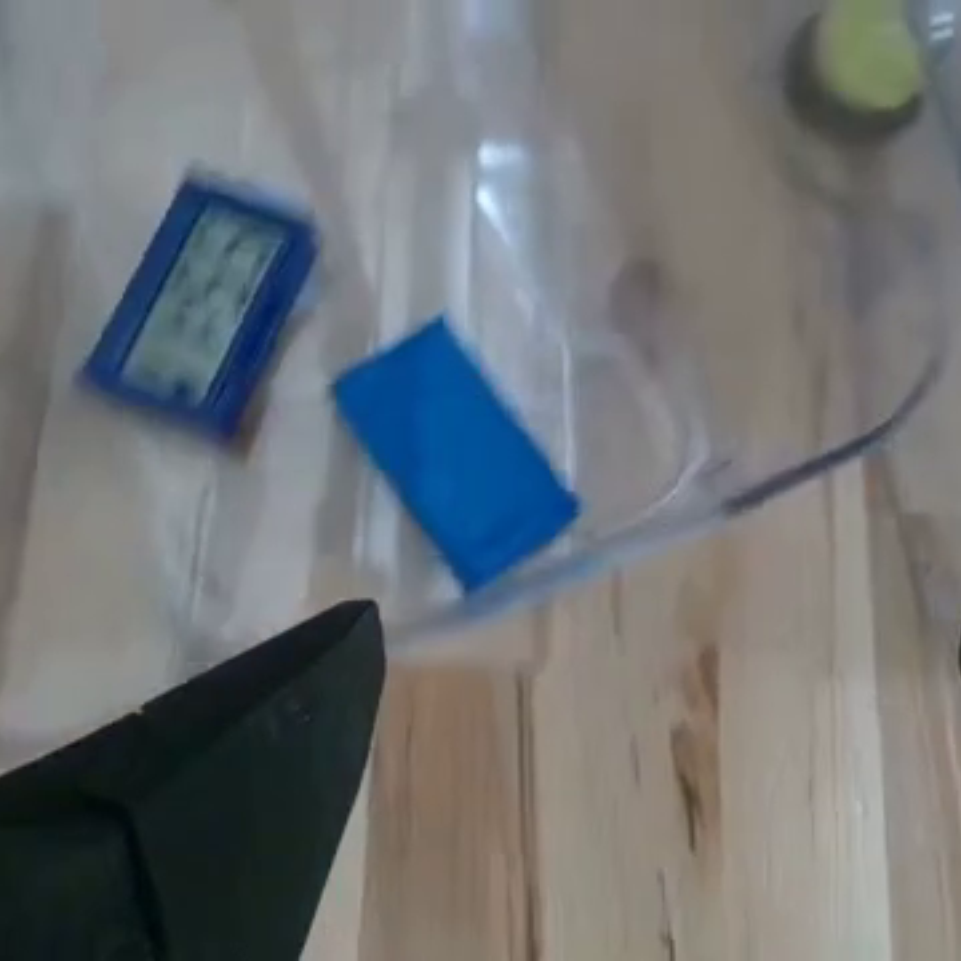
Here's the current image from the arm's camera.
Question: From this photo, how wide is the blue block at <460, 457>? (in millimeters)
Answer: 33

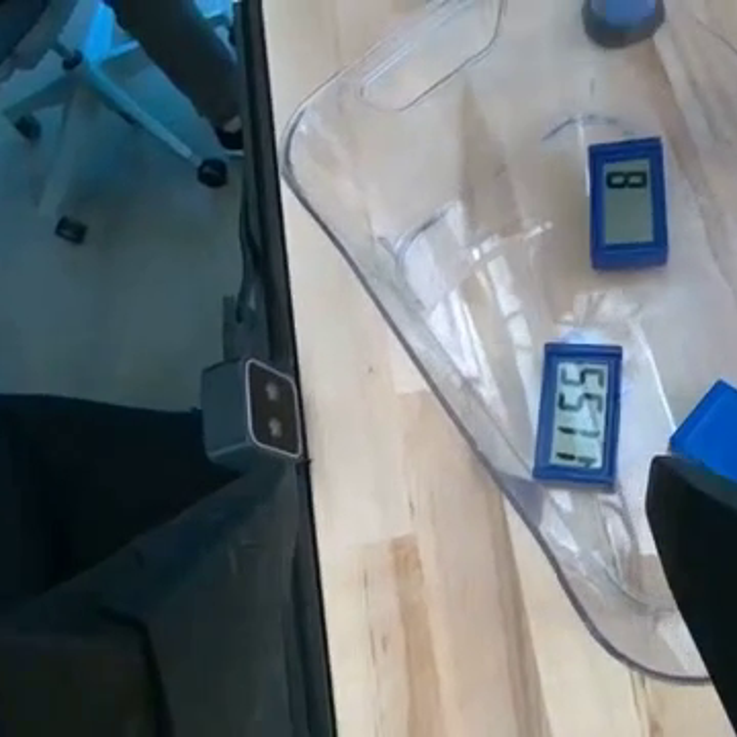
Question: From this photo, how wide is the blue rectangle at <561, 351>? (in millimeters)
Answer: 34

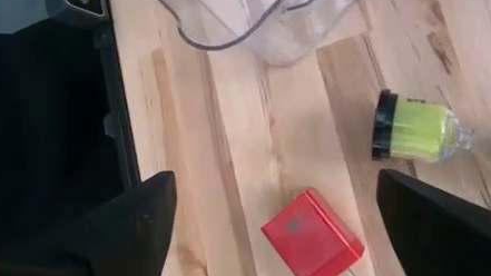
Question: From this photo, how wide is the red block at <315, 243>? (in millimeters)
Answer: 45

